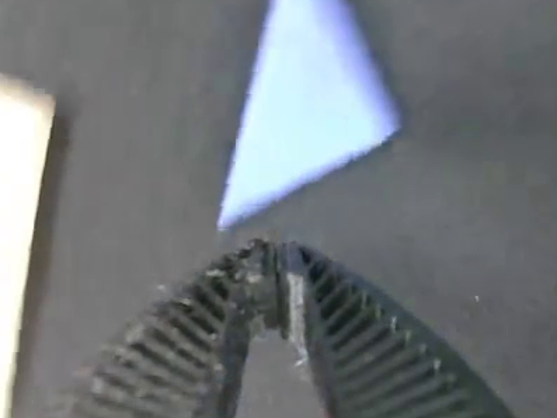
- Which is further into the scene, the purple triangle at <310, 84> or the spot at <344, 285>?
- The purple triangle at <310, 84> is further away.
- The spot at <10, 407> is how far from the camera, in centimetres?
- 21.1 cm or so.
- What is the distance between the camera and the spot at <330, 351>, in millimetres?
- Estimated at 99 mm.
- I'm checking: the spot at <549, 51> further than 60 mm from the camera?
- Yep
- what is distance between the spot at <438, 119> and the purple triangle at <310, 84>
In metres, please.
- My estimate is 0.032 m.
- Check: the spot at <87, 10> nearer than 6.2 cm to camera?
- Nope
